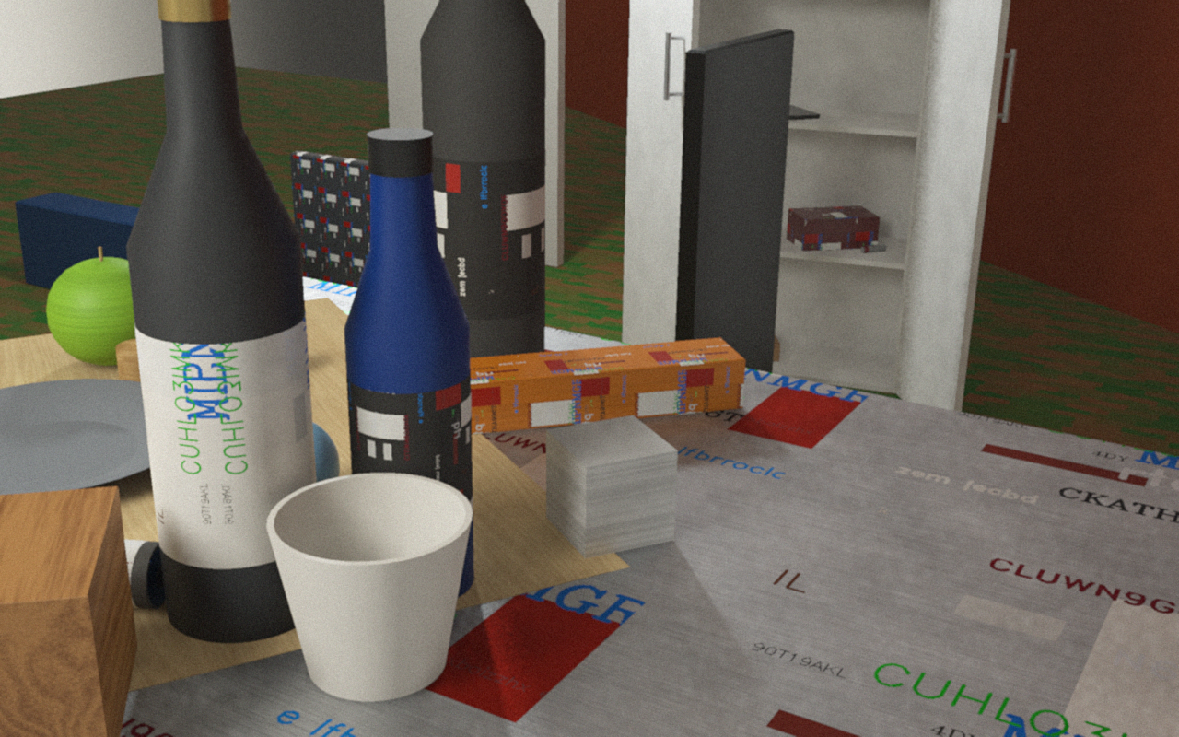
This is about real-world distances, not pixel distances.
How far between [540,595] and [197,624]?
0.549ft

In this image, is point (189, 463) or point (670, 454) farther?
point (670, 454)

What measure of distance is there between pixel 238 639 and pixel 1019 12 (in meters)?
3.11

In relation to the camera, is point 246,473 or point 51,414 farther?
point 51,414

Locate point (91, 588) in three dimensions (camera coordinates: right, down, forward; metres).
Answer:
(-0.193, 0.085, 0.520)

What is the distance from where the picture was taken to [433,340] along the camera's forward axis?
2.040 feet

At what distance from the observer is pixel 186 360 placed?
0.58 m

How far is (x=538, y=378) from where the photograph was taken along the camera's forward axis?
869mm

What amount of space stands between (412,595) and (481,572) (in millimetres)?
134

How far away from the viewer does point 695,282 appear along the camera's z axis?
6.612 feet

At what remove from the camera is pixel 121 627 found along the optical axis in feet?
1.92

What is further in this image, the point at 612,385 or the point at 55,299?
the point at 55,299

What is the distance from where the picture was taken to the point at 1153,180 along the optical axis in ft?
9.88

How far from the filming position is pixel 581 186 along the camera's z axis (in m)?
4.32

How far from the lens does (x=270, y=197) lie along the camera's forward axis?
23.29 inches

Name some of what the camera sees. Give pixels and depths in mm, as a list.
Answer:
- cube [611, 485]: 709 mm
- bottle [218, 344]: 583 mm

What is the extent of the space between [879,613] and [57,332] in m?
0.61

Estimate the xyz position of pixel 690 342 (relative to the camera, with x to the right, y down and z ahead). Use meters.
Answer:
(0.071, -0.018, 0.937)
